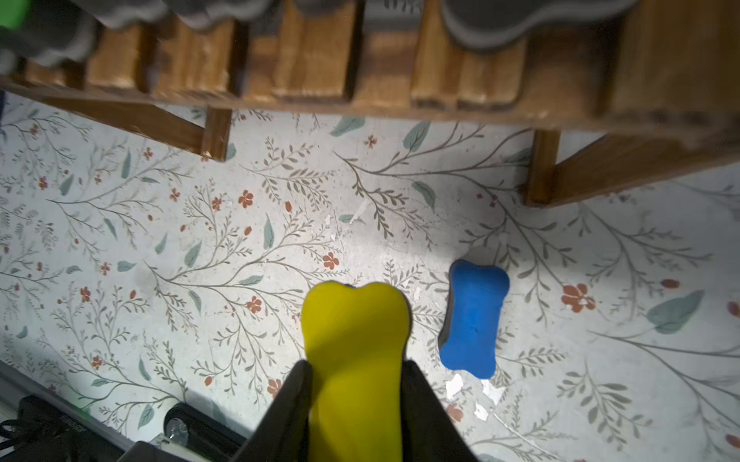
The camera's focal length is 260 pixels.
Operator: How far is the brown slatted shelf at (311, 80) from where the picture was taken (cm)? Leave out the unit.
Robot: 7.0
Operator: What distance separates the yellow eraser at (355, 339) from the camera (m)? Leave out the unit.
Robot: 0.090
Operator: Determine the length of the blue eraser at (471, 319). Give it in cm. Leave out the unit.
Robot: 6.8
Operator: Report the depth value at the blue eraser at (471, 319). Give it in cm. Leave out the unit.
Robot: 17.7
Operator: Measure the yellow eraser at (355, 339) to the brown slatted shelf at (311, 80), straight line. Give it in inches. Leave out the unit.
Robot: 3.0
